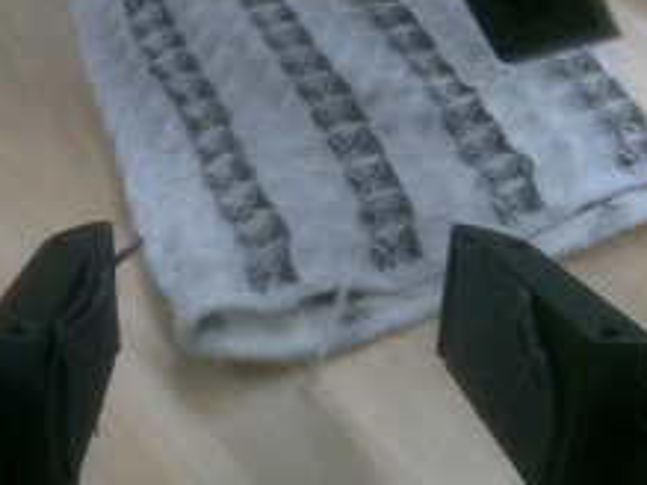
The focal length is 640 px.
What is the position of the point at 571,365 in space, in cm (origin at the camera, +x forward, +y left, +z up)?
(7.7, -2.7, -1.4)

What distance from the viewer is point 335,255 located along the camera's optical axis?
0.497 feet

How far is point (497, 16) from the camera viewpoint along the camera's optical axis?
5.61 inches

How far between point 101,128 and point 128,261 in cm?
4.1

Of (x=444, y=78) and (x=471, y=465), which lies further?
(x=444, y=78)

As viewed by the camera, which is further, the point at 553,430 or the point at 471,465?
the point at 471,465

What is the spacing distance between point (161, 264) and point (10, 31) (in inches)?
3.82

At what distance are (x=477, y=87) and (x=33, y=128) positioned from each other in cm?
12.2

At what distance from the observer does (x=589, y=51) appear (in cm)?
19.7

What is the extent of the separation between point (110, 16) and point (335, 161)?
0.080 m

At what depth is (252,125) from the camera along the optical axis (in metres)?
0.163

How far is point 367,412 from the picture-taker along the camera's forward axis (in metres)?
0.143

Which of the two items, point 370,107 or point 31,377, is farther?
point 370,107

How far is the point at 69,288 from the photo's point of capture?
0.248 feet

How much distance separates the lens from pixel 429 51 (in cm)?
18.9

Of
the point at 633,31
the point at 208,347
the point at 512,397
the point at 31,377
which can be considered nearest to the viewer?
the point at 31,377

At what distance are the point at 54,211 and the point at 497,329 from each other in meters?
0.111

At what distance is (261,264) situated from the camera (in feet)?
0.464

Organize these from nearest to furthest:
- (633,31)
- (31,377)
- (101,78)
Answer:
(31,377), (101,78), (633,31)

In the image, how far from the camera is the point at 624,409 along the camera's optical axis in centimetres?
7.7

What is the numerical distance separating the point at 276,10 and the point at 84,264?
5.06 inches

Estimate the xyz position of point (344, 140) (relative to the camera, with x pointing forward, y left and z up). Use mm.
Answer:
(167, -5, 26)

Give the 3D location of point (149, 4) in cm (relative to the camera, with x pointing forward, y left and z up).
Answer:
(18.2, 5.1, 7.0)
